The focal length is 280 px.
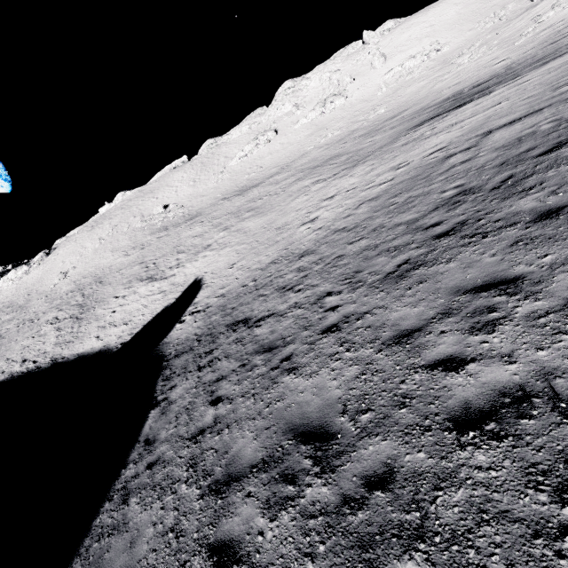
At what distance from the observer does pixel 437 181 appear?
11883 mm

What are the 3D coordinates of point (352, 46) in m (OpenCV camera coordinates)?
(16.27, -56.16, 67.19)

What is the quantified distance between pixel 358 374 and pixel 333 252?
8053mm

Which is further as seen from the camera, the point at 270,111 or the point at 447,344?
the point at 270,111

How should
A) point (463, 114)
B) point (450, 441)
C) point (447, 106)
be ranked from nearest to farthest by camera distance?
point (450, 441) → point (463, 114) → point (447, 106)

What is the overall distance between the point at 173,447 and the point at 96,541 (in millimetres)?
2026

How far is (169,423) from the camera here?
8453mm

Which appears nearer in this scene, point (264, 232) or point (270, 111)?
point (264, 232)

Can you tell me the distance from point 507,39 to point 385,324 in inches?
2094

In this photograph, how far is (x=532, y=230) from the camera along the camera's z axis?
19.2 feet

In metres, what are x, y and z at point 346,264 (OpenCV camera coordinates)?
(2.35, -0.75, 10.65)

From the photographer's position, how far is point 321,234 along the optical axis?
16.5 meters

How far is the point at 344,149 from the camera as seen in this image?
36.7 meters

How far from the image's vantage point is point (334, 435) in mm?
4480

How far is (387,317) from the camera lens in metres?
6.30

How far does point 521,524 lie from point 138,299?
31463mm

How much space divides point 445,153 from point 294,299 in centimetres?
1124

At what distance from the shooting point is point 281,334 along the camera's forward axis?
9.06 m

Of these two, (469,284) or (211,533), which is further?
(469,284)

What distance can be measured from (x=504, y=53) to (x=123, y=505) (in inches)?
2094

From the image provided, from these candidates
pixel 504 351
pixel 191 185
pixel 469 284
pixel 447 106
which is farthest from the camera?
pixel 191 185

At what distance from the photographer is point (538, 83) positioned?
15656mm

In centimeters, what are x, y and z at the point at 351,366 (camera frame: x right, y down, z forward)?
(135, 165, 563)
